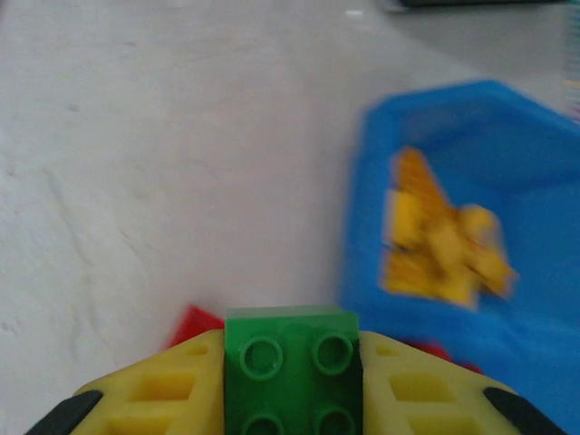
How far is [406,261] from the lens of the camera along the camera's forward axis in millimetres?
287

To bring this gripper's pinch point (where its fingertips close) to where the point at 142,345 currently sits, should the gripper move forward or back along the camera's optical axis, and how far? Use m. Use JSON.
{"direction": "forward", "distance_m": 0.136}

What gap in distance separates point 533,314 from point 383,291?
213mm

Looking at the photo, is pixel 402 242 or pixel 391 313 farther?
pixel 402 242

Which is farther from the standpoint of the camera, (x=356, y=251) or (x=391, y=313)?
(x=356, y=251)

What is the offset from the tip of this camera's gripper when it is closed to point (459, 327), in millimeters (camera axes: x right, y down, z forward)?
(97, 26, 107)

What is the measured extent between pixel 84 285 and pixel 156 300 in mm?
44

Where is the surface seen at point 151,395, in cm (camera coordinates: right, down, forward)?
(-2.5, 3.3, 6.6)

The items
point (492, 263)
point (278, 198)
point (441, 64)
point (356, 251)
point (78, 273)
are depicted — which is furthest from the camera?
point (441, 64)

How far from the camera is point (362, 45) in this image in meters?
0.326

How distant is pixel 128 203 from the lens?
0.234 m

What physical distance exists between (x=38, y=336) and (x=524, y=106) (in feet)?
1.096

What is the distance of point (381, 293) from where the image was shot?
23.2cm

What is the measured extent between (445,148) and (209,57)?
7.87 inches

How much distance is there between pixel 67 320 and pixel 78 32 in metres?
0.185

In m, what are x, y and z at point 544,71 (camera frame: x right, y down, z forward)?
(0.322, -0.184, 0.439)

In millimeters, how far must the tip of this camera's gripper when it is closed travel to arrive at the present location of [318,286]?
193

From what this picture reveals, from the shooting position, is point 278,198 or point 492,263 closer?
point 278,198

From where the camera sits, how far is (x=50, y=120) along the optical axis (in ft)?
0.723

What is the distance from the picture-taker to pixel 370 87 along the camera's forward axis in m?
0.324

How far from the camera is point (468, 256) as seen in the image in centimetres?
30.4

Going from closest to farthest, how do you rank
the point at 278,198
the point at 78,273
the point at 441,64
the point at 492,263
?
1. the point at 78,273
2. the point at 278,198
3. the point at 492,263
4. the point at 441,64

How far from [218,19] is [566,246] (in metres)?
0.368

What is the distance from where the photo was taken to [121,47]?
0.792 feet

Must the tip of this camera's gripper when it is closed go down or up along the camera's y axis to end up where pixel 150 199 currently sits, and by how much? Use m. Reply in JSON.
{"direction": "up", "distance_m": 0.048}

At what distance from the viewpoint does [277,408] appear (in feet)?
0.244

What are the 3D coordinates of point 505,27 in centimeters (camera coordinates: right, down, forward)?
(25.8, -22.5, 41.5)
